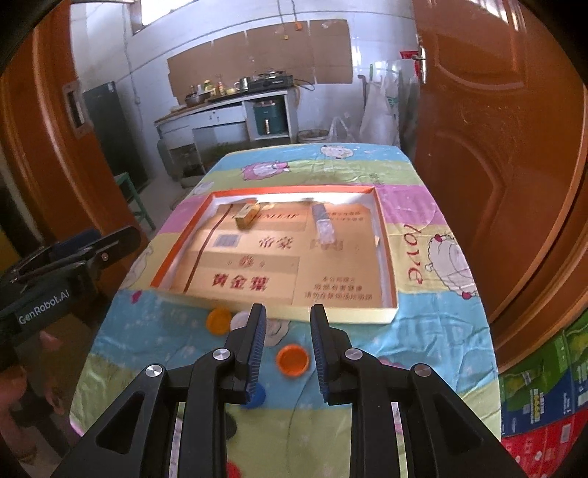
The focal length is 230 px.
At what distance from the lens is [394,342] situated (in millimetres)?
203

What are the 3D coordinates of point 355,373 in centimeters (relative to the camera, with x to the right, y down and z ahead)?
(2.3, 4.2, 6.8)

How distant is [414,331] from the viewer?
0.207 metres

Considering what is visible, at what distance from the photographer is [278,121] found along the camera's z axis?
1.573 meters

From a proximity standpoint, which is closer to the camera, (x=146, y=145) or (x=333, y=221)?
(x=333, y=221)

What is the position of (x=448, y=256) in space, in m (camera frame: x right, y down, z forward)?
(0.228, 0.006, 0.269)

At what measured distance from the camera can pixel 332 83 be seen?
157.4cm

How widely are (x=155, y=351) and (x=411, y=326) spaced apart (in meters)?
0.300

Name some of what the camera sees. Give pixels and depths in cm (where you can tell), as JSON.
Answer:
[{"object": "small yellow box", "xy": [245, 217], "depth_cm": 35.1}, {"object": "shallow orange-rimmed cardboard tray", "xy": [382, 237], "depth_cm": 28.7}, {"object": "clear plastic tube", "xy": [323, 224]}, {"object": "colourful cartoon cloth", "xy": [434, 257], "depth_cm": 27.1}]

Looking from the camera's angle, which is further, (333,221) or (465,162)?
(465,162)

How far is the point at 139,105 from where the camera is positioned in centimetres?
180.9

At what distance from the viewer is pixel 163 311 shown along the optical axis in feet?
0.874

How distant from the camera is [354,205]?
366 mm

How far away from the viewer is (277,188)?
384 millimetres

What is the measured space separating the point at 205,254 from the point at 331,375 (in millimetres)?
294

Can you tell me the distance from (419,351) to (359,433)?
19.6 cm

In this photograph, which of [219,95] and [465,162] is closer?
[465,162]

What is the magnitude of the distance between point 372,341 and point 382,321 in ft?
0.075
